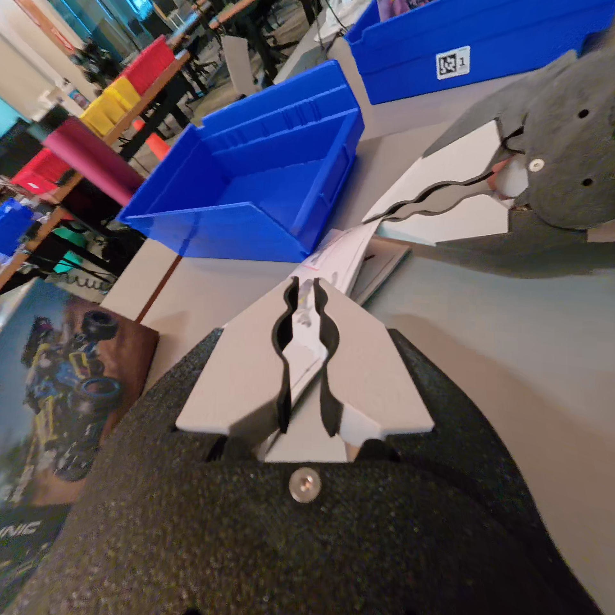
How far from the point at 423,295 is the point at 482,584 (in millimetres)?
201

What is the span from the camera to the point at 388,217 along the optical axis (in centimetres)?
19.8

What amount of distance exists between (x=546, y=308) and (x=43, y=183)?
186.5 cm

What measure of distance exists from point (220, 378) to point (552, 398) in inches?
7.50

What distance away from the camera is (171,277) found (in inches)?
16.81

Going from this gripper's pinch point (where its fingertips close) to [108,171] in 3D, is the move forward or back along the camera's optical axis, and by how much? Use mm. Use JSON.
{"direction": "forward", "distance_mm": 240}

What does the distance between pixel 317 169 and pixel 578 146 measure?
1.005ft

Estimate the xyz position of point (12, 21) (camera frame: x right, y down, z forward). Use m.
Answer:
(-5.424, -5.253, 4.747)

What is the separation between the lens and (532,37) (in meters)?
0.296

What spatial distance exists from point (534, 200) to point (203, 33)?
6.323m

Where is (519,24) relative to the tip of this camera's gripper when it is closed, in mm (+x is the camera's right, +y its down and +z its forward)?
(240, -306, 139)

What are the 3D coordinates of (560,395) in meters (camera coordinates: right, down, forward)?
(0.149, 0.052, 0.152)

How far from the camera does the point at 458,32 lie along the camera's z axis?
0.319 meters

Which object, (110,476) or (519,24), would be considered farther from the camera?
(519,24)

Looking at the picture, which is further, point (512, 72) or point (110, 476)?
point (512, 72)

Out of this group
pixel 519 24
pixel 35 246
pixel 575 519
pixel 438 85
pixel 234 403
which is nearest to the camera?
pixel 234 403

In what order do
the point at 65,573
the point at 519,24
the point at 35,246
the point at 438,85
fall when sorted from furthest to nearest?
the point at 35,246 > the point at 438,85 > the point at 519,24 > the point at 65,573

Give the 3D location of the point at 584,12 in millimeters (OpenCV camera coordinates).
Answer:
(284, -302, 264)

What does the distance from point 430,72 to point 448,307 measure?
38.4 centimetres

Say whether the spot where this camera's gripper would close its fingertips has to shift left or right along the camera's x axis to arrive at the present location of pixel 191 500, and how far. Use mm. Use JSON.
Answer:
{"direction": "left", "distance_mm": 21}

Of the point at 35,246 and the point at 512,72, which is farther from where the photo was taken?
the point at 35,246

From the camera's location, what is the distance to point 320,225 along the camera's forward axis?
11.01 inches

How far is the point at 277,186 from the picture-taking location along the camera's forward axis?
1.327 feet

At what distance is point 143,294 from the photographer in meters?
0.441

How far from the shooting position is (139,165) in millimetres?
3493

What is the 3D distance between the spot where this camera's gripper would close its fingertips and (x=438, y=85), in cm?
43.6

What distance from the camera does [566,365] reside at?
6.19 inches
